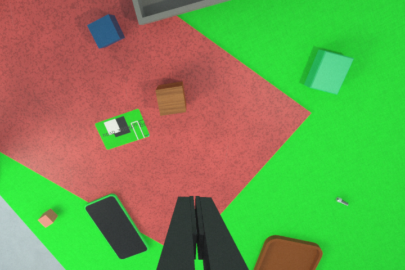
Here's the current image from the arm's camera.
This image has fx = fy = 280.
Input: how far in front of the tool tip is the block at pixel x=328, y=71, along the approach
Round it.
Output: That'd be 30 cm.
Input: If the hand keeps moving straight where it points, how far until the fingertips are level with the card at pixel x=122, y=129? Round it.
Output: About 34 cm along the axis.
Input: How far away from the fingertips is the cube at pixel x=171, y=98? Round it.
Output: Close to 30 cm.
Input: Looking at the wrist camera feed, what's the up/down separation between the block at pixel x=328, y=71 and the gripper's pointing line? Round it.
Output: Roughly 4 cm up.
